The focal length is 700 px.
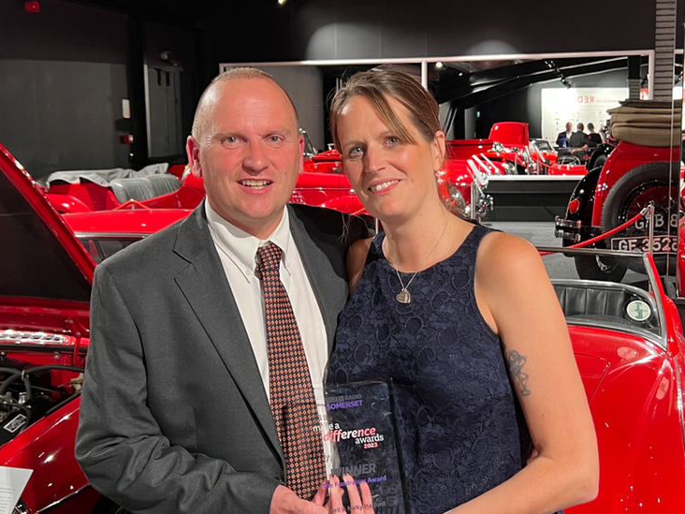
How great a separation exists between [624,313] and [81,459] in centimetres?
245

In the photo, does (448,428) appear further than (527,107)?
No

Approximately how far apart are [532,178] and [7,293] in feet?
33.9

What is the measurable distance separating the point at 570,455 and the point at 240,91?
1.07 meters

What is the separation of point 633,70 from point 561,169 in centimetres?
198

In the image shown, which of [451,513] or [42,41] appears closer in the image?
[451,513]

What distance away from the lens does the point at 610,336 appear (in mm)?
2871

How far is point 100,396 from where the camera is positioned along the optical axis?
4.81 ft

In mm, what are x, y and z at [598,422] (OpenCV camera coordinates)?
(909, 588, 2470)

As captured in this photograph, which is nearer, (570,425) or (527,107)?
(570,425)

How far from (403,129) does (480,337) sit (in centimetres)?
50

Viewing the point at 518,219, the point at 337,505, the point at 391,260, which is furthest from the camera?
the point at 518,219

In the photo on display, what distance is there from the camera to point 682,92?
14.9 ft

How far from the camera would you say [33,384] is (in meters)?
2.44

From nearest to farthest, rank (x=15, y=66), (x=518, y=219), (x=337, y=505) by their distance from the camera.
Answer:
(x=337, y=505)
(x=15, y=66)
(x=518, y=219)

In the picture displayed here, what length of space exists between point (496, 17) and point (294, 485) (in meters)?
11.9

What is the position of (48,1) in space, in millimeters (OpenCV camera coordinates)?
(-4356, -3783, 10465)

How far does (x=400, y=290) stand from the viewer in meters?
1.63

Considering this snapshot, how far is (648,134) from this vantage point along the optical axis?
7412 mm

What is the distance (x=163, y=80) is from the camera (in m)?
13.2

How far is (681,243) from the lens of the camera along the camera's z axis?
15.3ft

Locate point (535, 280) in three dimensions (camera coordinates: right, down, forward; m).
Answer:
(0.40, 0.05, 1.45)

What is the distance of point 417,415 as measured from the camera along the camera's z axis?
1.55m
